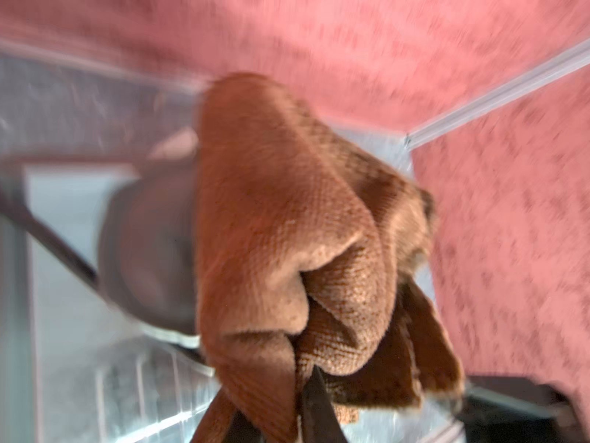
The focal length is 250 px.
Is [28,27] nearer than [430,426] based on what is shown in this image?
Yes

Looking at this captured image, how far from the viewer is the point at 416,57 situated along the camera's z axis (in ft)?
1.559

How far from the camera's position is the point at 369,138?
2.274 feet

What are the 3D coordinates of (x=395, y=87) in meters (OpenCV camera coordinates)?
(0.220, -0.274, 0.554)

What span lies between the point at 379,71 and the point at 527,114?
1.265ft

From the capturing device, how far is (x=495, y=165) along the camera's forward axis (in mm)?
649

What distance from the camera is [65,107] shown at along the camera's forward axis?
1.104ft

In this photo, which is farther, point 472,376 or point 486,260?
point 486,260

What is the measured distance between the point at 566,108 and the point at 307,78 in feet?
1.799

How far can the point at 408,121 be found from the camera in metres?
0.718

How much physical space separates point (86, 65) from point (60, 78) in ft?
0.142

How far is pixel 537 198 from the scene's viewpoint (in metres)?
0.585

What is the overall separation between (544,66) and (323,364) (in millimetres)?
789

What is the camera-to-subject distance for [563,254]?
0.553 meters

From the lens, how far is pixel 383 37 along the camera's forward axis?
1.368 feet

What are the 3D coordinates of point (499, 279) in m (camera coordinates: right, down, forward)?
(0.508, 0.136, 0.645)

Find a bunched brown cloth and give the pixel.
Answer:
(277,230)

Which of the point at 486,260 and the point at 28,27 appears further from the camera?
the point at 486,260
